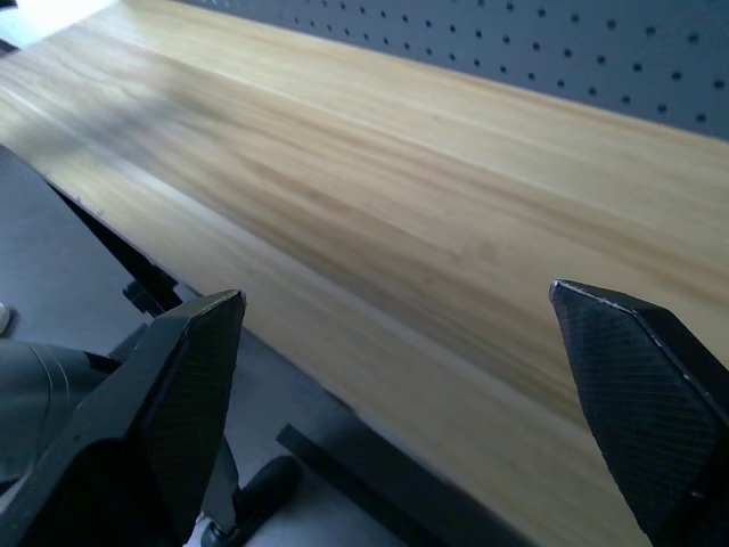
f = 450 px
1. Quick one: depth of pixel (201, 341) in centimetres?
7.6cm.
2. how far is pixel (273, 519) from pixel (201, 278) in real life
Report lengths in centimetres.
70.6cm.
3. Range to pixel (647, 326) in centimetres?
7.1cm.
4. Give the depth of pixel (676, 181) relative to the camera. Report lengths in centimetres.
28.9cm.
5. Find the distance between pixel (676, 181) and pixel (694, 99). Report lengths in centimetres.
6.0cm.
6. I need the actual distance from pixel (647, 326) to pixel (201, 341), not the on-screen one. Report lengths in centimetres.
7.3cm.
